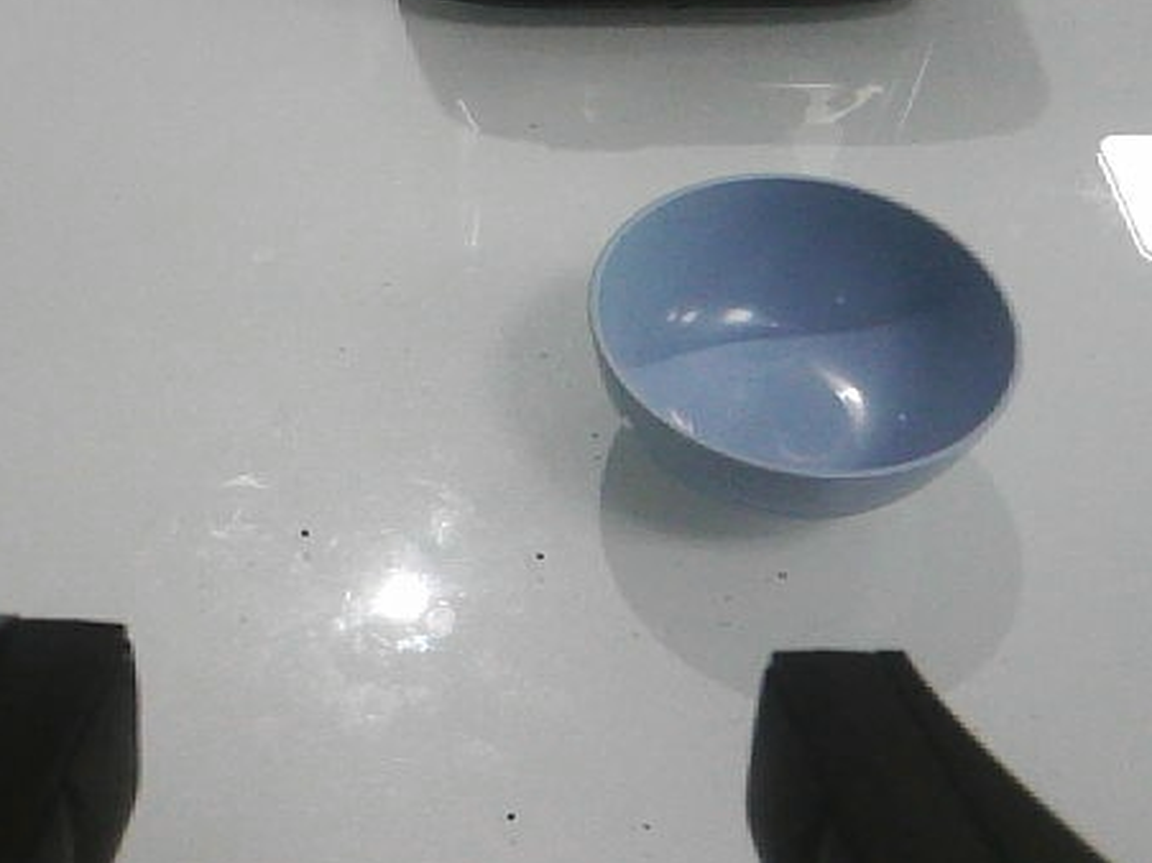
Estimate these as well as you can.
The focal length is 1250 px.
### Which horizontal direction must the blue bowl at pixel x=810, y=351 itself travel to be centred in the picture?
Left

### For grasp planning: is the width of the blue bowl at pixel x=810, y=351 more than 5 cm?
Yes

